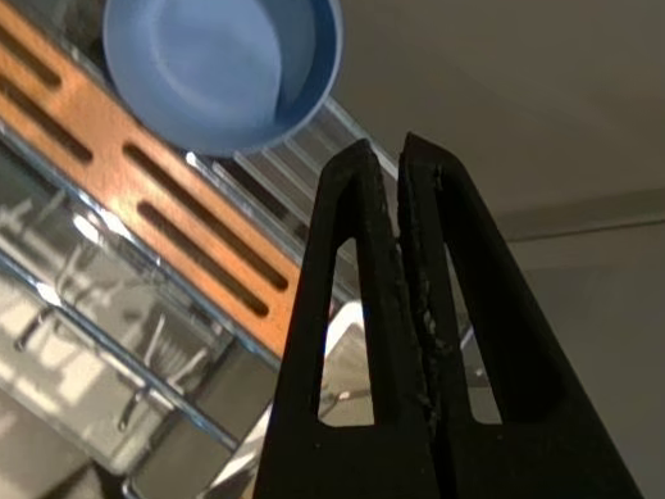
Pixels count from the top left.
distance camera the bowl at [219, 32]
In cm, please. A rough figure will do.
Maybe 44 cm.
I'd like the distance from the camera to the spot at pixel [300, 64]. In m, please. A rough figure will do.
That's 0.44 m.
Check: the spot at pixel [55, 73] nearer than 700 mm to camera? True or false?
True
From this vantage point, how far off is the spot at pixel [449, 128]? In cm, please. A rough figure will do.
Roughly 59 cm.
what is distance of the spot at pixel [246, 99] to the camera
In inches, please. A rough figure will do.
Looks like 17 in.
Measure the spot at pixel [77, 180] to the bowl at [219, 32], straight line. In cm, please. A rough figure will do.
It's about 11 cm.
